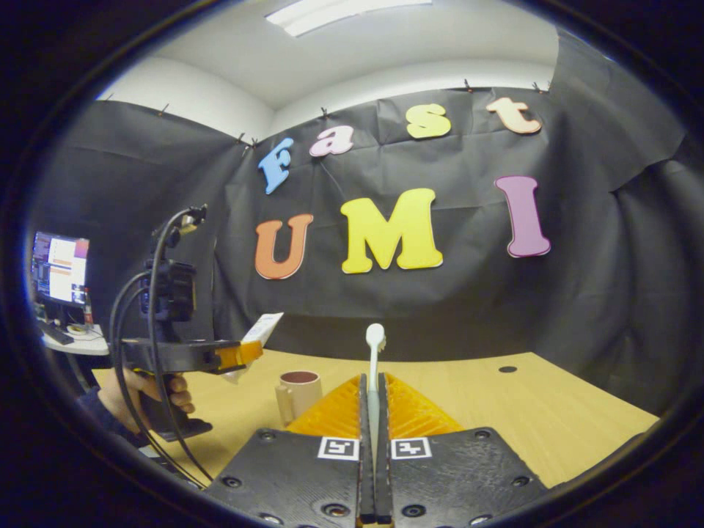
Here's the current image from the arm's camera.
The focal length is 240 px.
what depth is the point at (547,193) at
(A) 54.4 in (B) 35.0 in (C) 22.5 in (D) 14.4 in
(C)

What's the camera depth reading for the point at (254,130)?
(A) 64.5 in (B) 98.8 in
(A)

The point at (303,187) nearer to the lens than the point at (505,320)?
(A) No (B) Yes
(A)

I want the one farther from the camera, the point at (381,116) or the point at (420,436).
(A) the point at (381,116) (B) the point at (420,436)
(A)

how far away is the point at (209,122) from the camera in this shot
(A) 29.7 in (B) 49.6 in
(B)

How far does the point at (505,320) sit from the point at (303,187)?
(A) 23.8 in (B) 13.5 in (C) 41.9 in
(C)

